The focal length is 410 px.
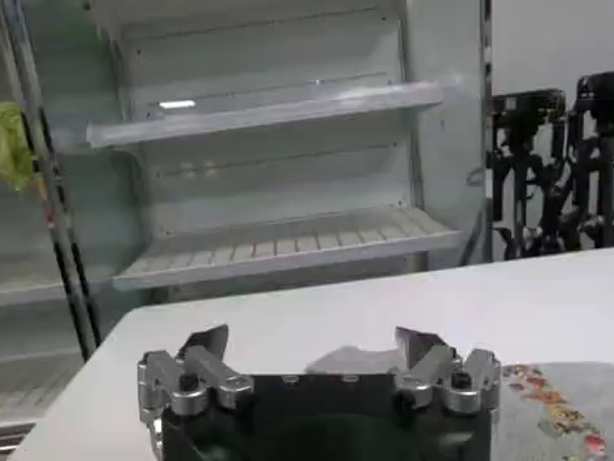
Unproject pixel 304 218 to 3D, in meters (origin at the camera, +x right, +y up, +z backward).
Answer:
(-0.011, 0.040, -1.405)

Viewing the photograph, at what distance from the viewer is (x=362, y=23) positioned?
4.310ft

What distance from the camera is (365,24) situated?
1.315 m

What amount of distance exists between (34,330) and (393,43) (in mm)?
1547

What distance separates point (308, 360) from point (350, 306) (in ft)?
0.474

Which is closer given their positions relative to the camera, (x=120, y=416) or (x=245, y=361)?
(x=120, y=416)

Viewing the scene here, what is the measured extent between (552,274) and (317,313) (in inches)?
13.78

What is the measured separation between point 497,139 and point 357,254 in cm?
59.3

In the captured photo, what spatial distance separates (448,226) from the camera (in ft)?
3.912

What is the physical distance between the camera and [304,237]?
1209 mm

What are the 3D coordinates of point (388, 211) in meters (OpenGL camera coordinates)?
(0.266, 0.064, -1.381)

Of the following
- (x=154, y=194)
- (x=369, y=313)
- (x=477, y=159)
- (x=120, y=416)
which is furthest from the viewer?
(x=154, y=194)

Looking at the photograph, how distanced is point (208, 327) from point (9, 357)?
1.259 m

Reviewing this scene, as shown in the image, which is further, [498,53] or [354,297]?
[498,53]

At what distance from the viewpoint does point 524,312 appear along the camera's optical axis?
0.521 m

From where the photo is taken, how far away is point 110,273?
1.060 m

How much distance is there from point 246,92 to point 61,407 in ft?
3.646

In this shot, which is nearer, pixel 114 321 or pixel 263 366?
pixel 263 366

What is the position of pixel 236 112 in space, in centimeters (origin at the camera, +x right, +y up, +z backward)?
(-16.8, 28.0, -97.5)

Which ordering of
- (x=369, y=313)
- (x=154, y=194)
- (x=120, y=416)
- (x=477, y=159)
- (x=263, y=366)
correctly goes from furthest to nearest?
(x=154, y=194)
(x=477, y=159)
(x=369, y=313)
(x=263, y=366)
(x=120, y=416)

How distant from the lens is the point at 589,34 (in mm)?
1578

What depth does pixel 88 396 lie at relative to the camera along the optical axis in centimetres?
44.1

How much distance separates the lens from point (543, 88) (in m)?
1.597
